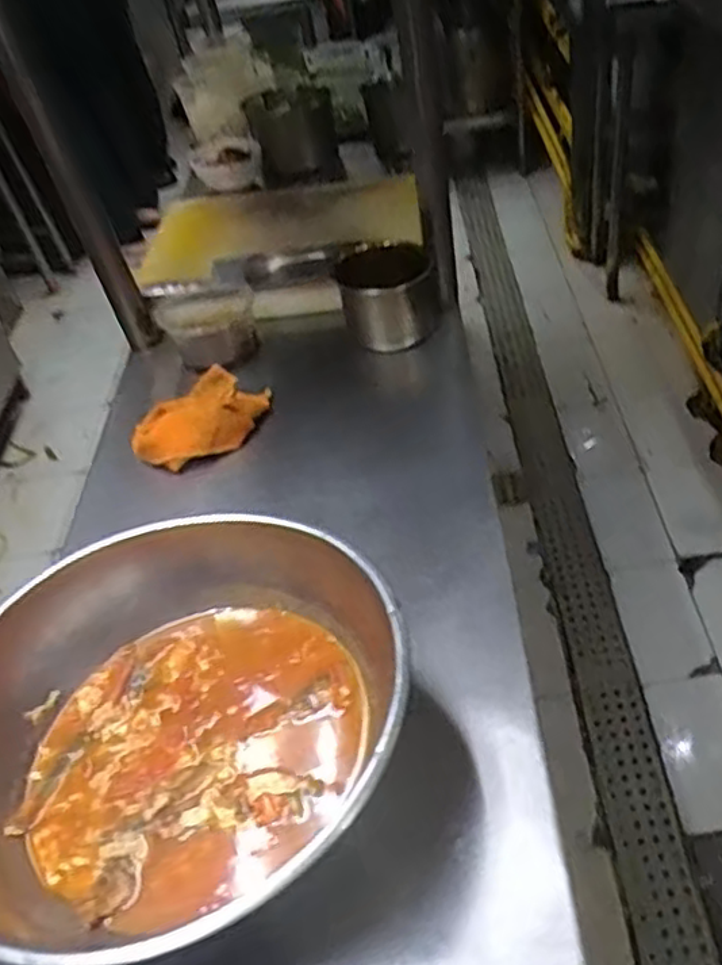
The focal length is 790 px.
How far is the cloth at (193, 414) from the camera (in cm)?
87.3
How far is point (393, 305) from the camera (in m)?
0.968
